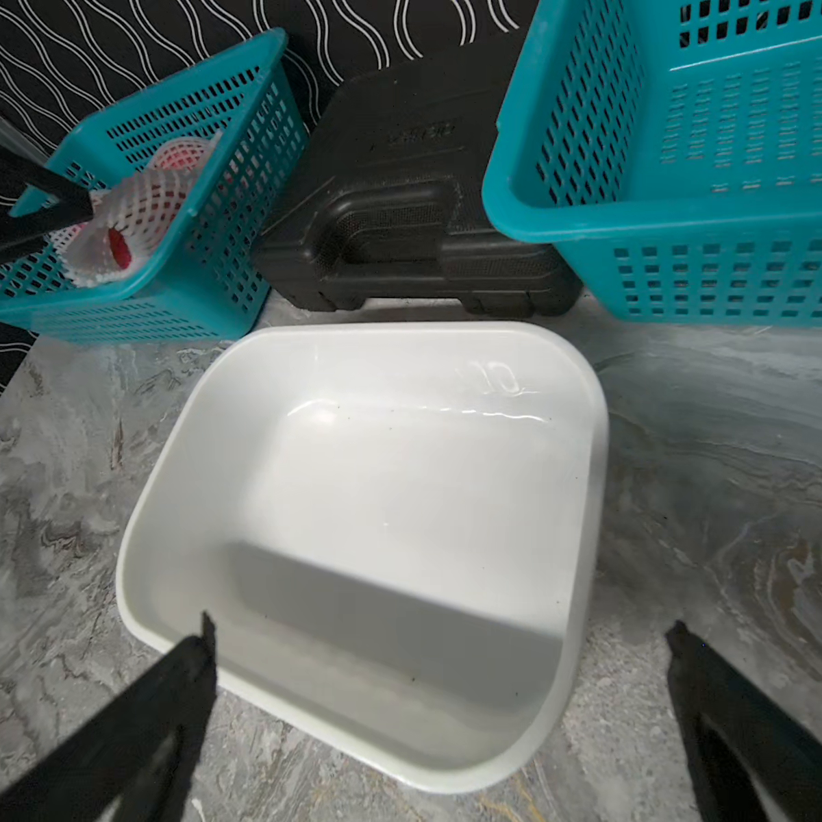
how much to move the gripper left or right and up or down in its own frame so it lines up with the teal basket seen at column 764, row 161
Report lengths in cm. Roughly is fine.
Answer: right by 18 centimetres, up by 9 centimetres
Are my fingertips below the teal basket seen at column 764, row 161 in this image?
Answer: yes
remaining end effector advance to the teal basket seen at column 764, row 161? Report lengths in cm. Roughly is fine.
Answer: roughly 23 centimetres
